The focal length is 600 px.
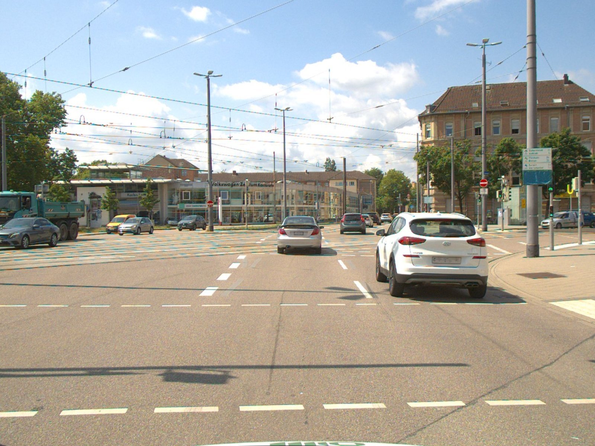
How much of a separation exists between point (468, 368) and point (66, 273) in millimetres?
12244

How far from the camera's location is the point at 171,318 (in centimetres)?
916

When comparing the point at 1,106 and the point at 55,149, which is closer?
the point at 1,106

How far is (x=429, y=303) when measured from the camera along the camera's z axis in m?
10.9

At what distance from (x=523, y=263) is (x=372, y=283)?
7.06m

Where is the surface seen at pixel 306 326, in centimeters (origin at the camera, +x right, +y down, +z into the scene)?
(13, 140, 852)

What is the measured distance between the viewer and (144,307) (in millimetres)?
10189

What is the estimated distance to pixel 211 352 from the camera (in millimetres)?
6717

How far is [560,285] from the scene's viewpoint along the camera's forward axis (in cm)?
1358

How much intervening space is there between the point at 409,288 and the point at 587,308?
305 cm

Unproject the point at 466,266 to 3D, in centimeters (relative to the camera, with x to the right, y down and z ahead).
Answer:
(307, 75, 1101)

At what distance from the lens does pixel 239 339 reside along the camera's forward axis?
7.62 m

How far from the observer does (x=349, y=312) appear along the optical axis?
9.79 meters

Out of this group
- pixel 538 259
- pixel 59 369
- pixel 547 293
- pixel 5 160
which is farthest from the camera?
pixel 5 160

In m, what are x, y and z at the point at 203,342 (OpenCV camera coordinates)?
(-1.14, 1.39, 7.29)

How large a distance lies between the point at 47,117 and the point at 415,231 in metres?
71.9

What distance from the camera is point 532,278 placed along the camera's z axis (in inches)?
594

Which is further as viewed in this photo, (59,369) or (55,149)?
(55,149)

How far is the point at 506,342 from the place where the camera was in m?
7.67

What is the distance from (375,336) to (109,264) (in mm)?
12481

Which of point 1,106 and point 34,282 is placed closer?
point 34,282

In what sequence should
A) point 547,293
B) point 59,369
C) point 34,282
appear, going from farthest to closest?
point 34,282 > point 547,293 > point 59,369

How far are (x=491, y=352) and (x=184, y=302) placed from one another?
19.1 ft
